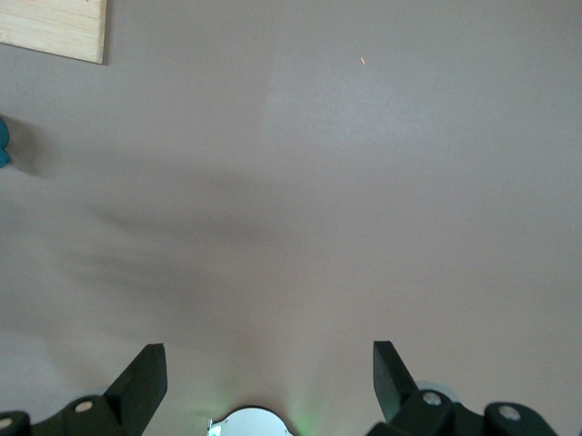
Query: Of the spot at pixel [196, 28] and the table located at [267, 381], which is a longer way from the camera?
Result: The table located at [267, 381].
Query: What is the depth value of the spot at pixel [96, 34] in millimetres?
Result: 544 millimetres.
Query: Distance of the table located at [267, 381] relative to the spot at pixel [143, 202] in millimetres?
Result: 429 millimetres.
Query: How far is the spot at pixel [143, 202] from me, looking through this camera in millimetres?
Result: 624 millimetres.
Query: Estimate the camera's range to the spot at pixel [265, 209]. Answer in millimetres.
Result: 626 millimetres.
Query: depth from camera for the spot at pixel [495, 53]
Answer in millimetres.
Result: 562 millimetres.
